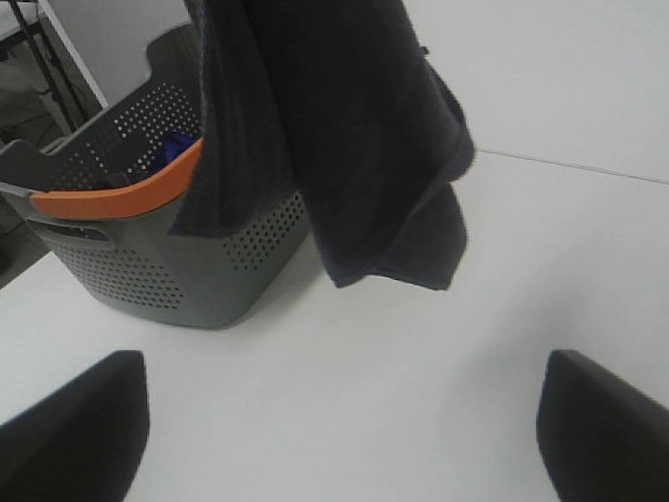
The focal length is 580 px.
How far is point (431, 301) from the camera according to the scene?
56.2cm

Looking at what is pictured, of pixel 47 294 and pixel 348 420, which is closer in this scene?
pixel 348 420

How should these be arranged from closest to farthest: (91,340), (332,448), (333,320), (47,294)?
(332,448)
(333,320)
(91,340)
(47,294)

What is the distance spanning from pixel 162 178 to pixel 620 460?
0.455 m

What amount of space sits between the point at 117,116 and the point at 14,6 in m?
2.094

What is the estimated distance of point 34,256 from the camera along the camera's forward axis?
2635 millimetres

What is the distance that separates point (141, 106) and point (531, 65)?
1.701 feet

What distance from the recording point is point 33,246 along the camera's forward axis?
2.693 metres

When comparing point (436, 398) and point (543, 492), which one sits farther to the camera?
point (436, 398)

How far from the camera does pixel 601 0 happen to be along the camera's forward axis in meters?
0.747

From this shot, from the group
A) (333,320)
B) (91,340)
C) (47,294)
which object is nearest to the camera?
(333,320)

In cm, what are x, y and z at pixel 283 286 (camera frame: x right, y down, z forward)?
(-5.7, 3.9, 64.4)

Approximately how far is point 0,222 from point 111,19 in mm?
2424

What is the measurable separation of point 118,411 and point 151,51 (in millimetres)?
791

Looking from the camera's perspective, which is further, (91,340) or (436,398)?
(91,340)

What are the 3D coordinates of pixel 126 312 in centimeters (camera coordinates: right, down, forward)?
(-24.0, 7.1, 68.3)

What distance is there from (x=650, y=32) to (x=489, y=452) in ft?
1.816

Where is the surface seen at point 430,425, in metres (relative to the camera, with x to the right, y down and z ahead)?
(0.076, 0.138, 0.466)

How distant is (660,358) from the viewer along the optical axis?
1.480 ft

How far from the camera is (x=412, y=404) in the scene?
1.589 ft

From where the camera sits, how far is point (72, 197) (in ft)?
1.722

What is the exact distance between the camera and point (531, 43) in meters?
0.762

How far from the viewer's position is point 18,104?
144.95 inches
